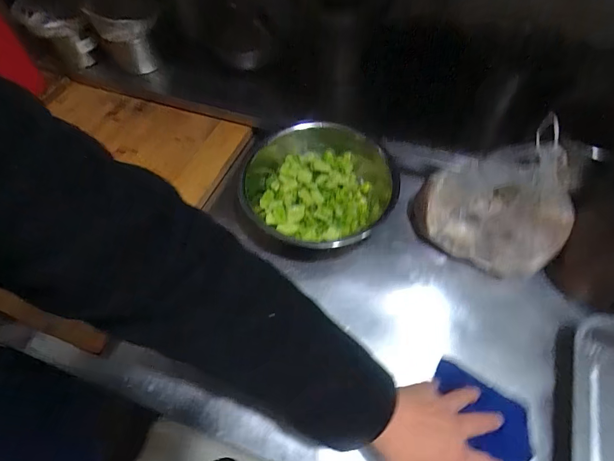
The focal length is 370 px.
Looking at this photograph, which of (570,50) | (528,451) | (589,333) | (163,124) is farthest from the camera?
(163,124)

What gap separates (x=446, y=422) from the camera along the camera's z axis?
1.277 ft

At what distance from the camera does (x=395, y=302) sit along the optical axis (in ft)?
1.81

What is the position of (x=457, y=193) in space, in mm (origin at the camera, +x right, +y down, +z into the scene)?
(235, -57, 567)

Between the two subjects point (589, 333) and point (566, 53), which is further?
point (566, 53)

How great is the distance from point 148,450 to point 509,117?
1.34 m

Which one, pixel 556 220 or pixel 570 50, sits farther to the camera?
pixel 570 50

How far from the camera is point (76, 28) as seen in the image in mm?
795

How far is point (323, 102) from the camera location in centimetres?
86.6

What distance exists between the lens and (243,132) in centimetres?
75.1

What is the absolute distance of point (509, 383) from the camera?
51.6 centimetres

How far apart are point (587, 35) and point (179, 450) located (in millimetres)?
1414

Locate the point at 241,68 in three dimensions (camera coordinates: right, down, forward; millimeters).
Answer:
(-147, -362, 820)

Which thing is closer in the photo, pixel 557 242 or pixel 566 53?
pixel 557 242

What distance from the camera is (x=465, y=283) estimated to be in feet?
1.85

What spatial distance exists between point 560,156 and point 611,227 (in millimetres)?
124

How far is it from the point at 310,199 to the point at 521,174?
1.055ft

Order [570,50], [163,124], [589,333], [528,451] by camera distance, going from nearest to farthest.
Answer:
1. [528,451]
2. [589,333]
3. [570,50]
4. [163,124]

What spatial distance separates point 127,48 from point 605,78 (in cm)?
92.2

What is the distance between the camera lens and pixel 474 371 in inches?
20.26

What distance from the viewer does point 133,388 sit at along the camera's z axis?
1.614 feet

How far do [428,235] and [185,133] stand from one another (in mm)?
516

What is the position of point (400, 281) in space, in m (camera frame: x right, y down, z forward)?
(0.145, 0.079, 0.564)
